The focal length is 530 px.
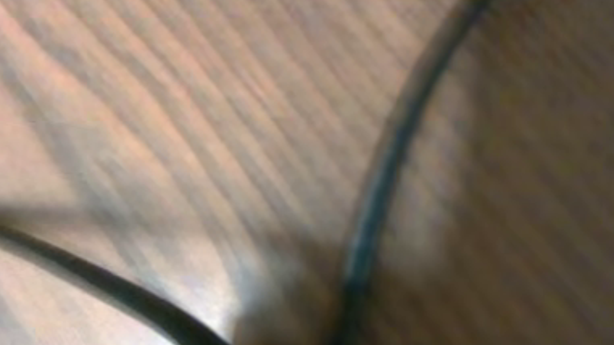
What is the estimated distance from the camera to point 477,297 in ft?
0.322

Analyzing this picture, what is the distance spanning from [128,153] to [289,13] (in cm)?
4.7

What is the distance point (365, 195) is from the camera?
0.105 m

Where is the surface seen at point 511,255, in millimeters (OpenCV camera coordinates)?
(39, 16, 99)

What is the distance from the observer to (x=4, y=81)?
125 mm

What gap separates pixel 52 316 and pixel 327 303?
5.9 cm

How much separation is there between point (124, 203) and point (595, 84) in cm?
9.9

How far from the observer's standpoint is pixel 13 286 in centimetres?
11.1

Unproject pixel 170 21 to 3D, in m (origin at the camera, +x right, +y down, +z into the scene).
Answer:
(-0.031, -0.034, 0.120)

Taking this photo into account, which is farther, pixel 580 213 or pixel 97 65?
pixel 97 65

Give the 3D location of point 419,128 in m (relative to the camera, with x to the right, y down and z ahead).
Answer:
(0.022, -0.009, 0.106)

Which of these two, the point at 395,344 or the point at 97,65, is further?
the point at 97,65

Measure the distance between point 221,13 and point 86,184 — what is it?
4.9 centimetres

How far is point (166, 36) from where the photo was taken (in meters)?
0.120

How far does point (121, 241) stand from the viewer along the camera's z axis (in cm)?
11.2

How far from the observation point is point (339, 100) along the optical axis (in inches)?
4.40

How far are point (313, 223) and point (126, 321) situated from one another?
0.143 ft

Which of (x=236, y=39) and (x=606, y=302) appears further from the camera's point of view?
(x=236, y=39)

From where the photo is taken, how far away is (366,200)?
10.5 cm

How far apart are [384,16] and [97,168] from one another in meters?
0.071

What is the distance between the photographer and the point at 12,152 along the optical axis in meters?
0.121
